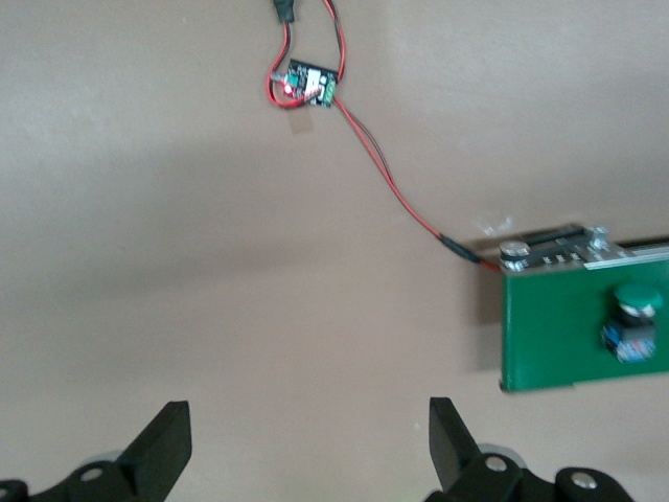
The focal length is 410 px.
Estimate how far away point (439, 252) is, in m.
0.476
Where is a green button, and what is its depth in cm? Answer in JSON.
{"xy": [640, 297], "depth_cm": 41.8}
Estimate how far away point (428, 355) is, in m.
0.526
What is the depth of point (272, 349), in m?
0.519
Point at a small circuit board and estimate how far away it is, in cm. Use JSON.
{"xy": [307, 81], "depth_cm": 40.0}
